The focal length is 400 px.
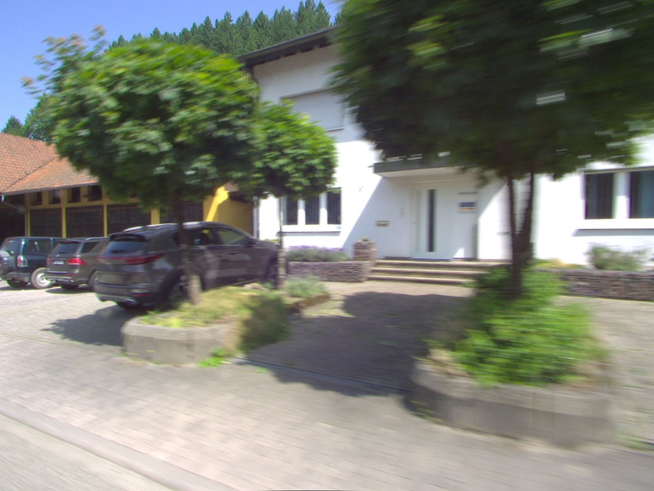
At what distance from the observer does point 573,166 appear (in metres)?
5.57

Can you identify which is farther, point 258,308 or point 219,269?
point 219,269

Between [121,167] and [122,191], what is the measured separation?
39.9 inches

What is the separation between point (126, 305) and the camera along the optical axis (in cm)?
784

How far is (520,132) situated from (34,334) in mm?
7530

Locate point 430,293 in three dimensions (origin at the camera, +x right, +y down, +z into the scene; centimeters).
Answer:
(214, 97, 844)

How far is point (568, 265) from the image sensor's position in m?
8.59

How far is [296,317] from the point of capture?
21.3 ft

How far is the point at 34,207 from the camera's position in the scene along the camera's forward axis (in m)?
24.1

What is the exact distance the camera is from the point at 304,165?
673 cm

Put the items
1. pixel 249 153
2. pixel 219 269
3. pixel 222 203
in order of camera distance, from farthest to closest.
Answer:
pixel 222 203 → pixel 219 269 → pixel 249 153

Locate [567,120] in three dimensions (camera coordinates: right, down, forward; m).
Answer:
(1.55, -0.77, 2.68)

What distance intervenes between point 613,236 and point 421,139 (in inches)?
293

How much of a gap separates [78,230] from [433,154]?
23307 mm

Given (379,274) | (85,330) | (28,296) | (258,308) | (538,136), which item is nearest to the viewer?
(538,136)

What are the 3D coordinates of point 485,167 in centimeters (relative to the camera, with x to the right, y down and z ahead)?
(216, -103, 564)

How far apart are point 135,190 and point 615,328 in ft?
22.7

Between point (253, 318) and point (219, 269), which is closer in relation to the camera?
point (253, 318)

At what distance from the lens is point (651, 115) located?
3.48 metres

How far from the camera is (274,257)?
9337 millimetres

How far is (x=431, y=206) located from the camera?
1088cm

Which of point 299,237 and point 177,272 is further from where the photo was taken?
point 299,237

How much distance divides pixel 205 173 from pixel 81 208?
20989 millimetres
